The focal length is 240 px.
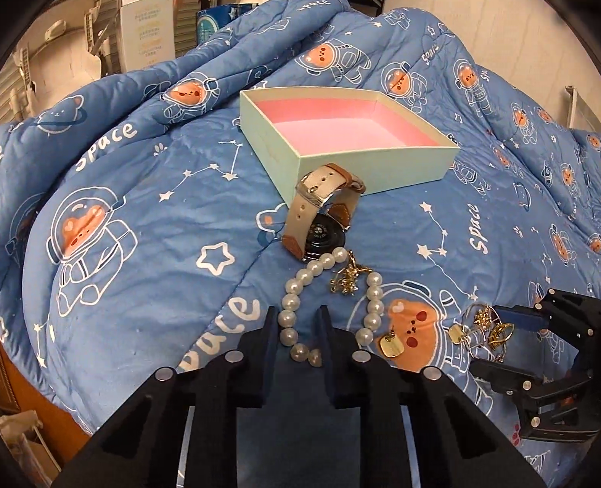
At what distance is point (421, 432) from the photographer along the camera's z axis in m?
0.047

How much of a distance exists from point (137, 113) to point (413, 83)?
1.371 ft

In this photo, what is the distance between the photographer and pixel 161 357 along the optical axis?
91 millimetres

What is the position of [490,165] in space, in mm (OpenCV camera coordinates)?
(350, -150, 309)

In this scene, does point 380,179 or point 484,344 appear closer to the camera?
point 484,344

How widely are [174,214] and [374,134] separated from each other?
0.256 metres

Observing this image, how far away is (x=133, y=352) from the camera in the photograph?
0.088m

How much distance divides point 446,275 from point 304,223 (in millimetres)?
116

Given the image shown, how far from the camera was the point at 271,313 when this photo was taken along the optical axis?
108mm

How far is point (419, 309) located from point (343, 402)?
0.093m

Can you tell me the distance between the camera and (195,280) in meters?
0.122

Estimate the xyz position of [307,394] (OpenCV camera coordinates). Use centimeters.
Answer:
(0.3, 7.1, 9.4)

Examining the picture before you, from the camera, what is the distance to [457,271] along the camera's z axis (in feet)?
0.510

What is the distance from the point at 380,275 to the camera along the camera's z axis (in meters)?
0.138

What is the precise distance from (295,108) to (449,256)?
0.762 ft

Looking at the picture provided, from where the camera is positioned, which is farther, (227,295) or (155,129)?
(155,129)

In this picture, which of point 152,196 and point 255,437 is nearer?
point 255,437

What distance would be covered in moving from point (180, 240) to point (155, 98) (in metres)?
0.203

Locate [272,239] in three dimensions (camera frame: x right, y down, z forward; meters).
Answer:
(-0.018, -0.003, 0.152)

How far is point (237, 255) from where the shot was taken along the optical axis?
13.8cm

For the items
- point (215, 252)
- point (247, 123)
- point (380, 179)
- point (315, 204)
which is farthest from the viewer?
point (247, 123)

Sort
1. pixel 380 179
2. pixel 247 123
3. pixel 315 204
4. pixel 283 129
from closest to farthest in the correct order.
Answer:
pixel 315 204 < pixel 380 179 < pixel 247 123 < pixel 283 129

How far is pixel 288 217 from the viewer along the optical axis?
130mm
